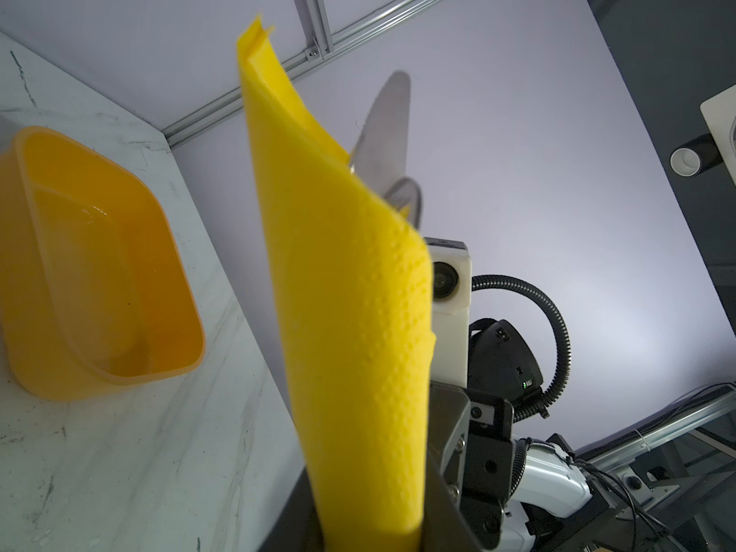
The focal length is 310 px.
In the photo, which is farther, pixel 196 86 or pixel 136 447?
pixel 196 86

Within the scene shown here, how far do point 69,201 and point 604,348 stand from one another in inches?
37.59

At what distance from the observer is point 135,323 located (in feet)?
1.240

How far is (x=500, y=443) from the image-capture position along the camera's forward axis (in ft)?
0.586

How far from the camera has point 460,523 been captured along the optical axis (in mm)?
62

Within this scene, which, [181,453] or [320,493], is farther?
[181,453]

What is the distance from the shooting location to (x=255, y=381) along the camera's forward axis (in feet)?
1.905

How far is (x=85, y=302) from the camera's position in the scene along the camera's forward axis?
0.330 meters

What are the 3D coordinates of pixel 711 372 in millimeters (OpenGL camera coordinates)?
(756, -198, -672)

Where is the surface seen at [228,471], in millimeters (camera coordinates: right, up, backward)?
(-185, -243, -420)

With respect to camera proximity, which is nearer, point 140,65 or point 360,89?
point 140,65

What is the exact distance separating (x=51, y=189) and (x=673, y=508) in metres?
1.034

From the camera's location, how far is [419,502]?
2.45 inches

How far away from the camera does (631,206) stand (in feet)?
2.188

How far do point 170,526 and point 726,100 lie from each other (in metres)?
2.470

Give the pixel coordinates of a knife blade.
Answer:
(387,129)

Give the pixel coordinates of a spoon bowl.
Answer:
[407, 194]

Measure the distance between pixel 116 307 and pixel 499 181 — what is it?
27.75 inches

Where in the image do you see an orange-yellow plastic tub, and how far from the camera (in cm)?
[83,267], 34.6 cm

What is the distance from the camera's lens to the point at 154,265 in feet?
1.313
